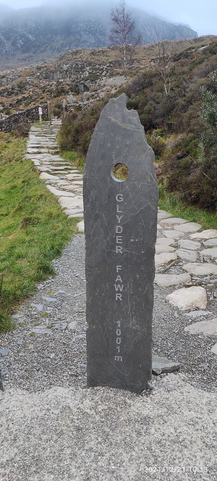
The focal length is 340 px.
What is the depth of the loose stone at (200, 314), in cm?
304.1
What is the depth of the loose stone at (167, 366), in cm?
235.5
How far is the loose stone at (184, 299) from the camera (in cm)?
324.8
